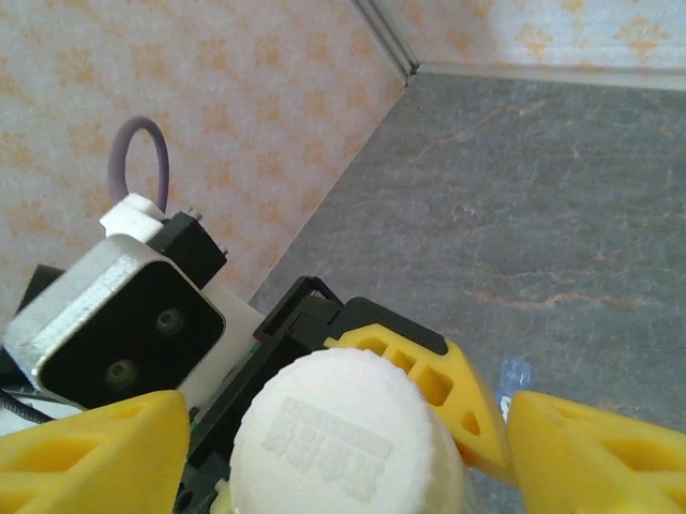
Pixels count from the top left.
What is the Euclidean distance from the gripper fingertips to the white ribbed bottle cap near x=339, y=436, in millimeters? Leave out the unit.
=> 16
